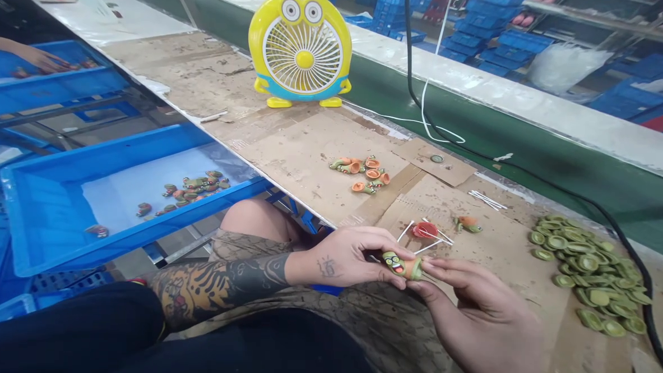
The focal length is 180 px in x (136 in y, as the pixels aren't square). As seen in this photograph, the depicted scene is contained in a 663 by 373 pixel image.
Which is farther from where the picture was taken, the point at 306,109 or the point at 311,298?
the point at 306,109

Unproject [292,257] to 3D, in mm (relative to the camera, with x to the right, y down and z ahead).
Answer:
(-50, 121, 225)

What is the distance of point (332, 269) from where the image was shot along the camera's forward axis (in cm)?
19.5

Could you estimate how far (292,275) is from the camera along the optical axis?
0.209 metres

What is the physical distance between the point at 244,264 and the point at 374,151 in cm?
41.5

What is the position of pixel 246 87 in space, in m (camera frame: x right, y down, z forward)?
(-0.277, -0.428, 0.570)

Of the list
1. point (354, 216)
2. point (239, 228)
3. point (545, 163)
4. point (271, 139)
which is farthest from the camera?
point (545, 163)

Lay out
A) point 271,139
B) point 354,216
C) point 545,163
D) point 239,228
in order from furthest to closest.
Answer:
point 545,163, point 271,139, point 239,228, point 354,216

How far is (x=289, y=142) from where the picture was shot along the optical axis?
1.474 feet

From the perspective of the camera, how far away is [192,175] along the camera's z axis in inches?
24.72

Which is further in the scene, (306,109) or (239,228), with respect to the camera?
(306,109)

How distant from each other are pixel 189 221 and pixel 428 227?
25.81 inches

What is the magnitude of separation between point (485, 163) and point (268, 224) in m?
0.624

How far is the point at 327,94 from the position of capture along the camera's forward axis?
50.9 cm

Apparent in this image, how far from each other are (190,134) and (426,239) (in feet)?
2.872

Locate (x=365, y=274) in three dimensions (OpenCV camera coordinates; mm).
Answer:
(38, 130, 196)

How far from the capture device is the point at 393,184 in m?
0.412

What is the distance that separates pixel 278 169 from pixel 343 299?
409mm

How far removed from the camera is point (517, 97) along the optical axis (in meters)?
0.742

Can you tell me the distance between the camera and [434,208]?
1.278ft

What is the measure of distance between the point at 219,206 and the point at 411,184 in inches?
22.26

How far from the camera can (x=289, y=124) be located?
19.13 inches
